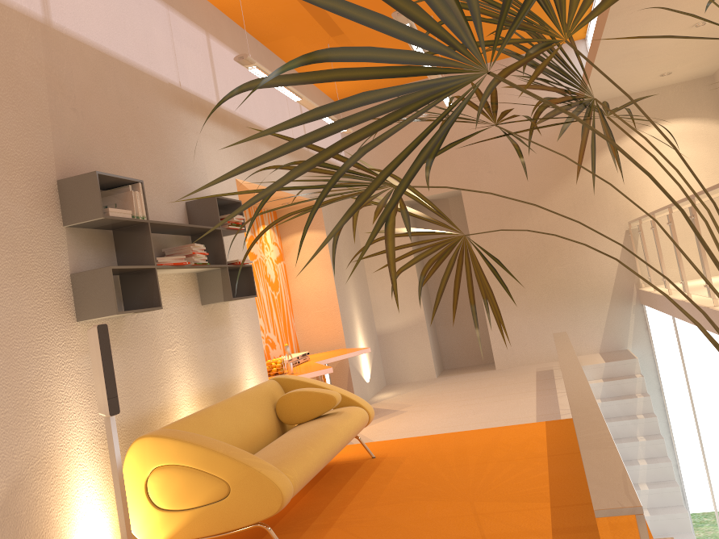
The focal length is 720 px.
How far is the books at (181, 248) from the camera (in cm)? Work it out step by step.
Opposite edges: (162, 250), (205, 246)
Physical size ≈ 29.6 cm
Size in the image = √((205 − 162)² + (250 − 246)²) = 43 px
Depth = focal length × physical size / size in the image = 720 × 29.6 / 43 = 495.6 cm
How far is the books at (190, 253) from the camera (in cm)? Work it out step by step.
Opposite edges: (165, 253), (207, 253)
Physical size ≈ 29.0 cm
Size in the image = 207 − 165 = 42 px
Depth = focal length × physical size / size in the image = 720 × 29.0 / 42 = 497.1 cm
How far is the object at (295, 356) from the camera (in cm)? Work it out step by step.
Opposite edges: (280, 356), (309, 354)
Physical size ≈ 31.9 cm
Size in the image = √((309 − 280)² + (356 − 354)²) = 29 px
Depth = focal length × physical size / size in the image = 720 × 31.9 / 29 = 792.0 cm
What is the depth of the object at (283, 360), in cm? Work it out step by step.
Opposite edges: (271, 359), (296, 359)
Physical size ≈ 25.7 cm
Size in the image = 296 − 271 = 25 px
Depth = focal length × physical size / size in the image = 720 × 25.7 / 25 = 740.2 cm
